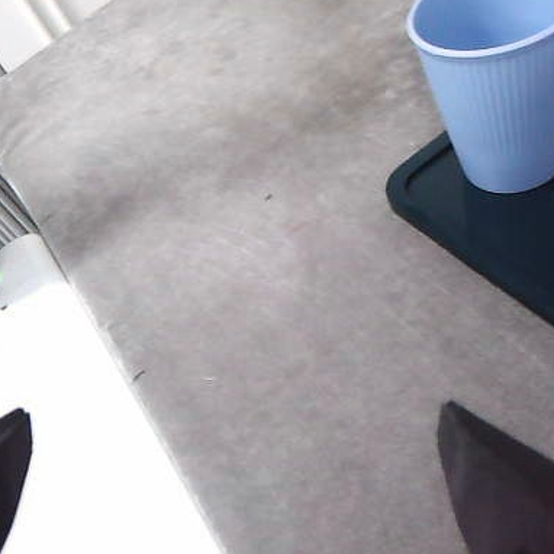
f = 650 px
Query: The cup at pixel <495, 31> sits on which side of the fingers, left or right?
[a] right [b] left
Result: a
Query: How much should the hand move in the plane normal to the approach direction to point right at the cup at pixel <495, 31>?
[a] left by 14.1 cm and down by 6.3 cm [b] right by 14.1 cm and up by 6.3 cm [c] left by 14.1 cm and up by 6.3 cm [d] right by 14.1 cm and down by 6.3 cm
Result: b
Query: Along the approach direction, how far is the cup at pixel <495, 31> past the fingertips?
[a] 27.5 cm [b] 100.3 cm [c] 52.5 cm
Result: a
